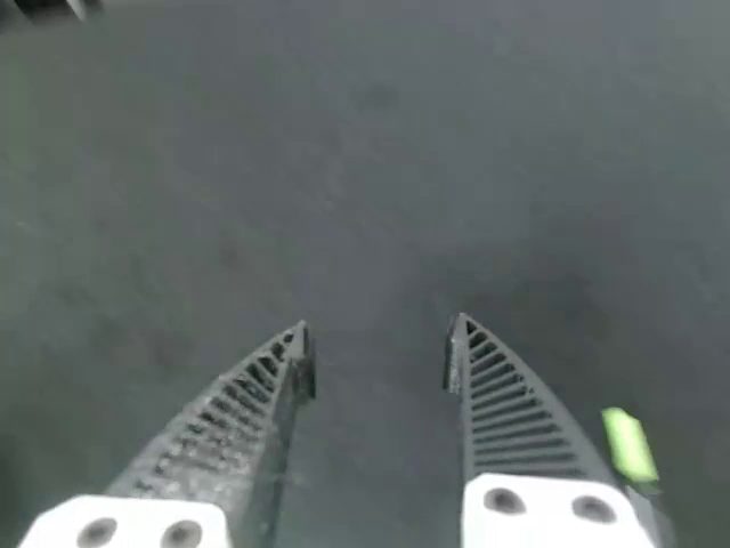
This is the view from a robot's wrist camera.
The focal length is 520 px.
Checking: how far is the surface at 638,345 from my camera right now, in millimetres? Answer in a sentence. The surface at 638,345 is at a depth of 245 millimetres.
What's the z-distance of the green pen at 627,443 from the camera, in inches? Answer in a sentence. Looking through the camera, the green pen at 627,443 is about 8.8 inches away.
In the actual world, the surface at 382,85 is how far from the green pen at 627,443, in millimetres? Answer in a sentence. distance from the surface at 382,85 to the green pen at 627,443 is roughly 227 millimetres
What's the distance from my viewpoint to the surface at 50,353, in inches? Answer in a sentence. The distance from the camera to the surface at 50,353 is 9.3 inches.
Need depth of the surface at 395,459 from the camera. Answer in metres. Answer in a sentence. The distance from the camera to the surface at 395,459 is 0.222 metres.
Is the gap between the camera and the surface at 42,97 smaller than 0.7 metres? yep
